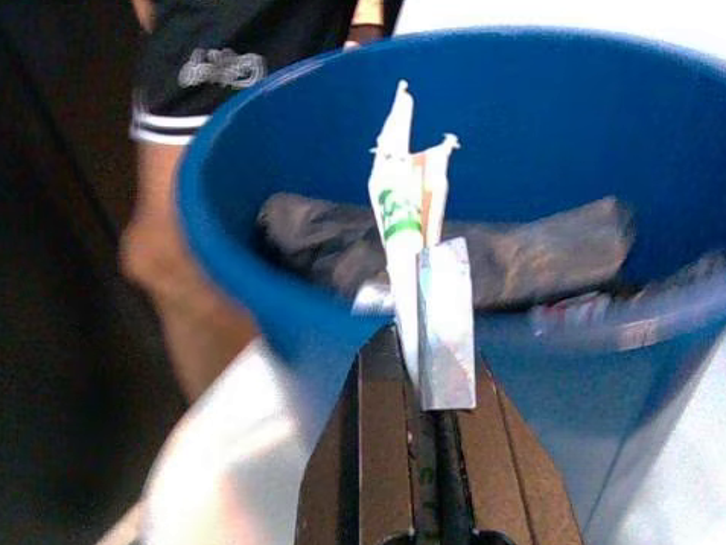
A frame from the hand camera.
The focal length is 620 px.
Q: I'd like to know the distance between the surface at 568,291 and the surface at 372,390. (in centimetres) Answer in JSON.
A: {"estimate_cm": 31.9}
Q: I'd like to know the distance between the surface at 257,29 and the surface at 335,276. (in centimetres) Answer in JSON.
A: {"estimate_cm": 22.6}
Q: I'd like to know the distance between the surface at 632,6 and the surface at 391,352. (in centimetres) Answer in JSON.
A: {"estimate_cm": 41.7}
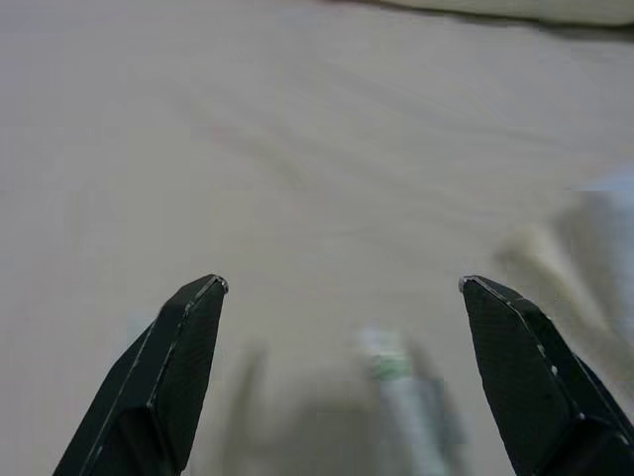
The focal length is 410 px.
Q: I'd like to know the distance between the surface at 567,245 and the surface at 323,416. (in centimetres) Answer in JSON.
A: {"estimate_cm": 14.7}
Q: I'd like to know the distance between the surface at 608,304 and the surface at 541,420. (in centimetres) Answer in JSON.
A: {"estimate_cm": 14.6}
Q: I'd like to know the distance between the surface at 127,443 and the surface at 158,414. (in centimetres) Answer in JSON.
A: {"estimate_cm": 0.6}
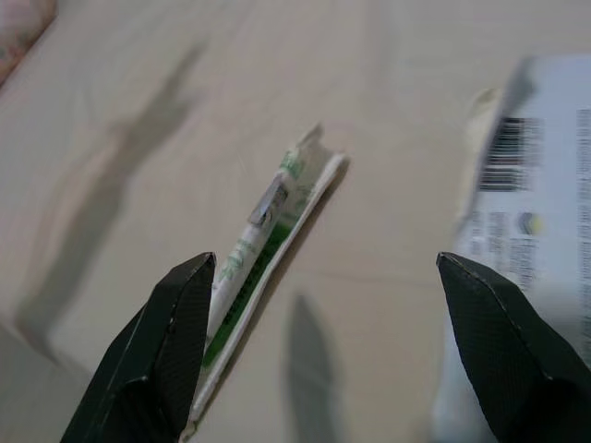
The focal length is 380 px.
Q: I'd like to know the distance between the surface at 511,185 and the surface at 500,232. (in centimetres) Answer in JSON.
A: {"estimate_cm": 2.0}
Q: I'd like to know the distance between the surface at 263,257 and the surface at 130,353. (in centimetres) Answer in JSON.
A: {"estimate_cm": 11.2}
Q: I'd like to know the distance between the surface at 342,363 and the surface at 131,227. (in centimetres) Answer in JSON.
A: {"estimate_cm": 22.1}
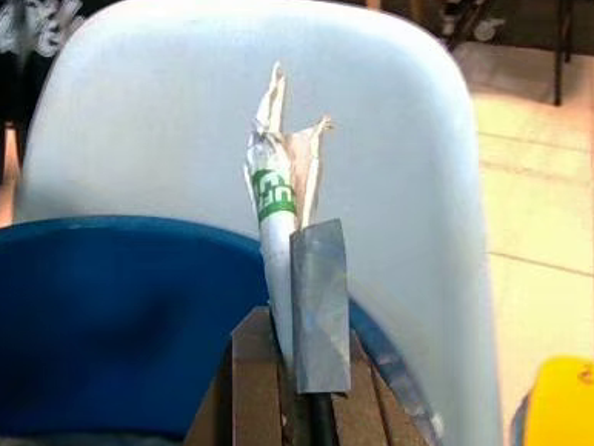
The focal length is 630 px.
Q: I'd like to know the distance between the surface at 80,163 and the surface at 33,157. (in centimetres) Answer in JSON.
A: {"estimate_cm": 3.3}
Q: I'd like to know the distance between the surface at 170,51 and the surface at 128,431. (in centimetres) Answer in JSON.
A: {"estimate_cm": 24.9}
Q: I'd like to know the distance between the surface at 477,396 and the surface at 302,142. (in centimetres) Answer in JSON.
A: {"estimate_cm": 24.6}
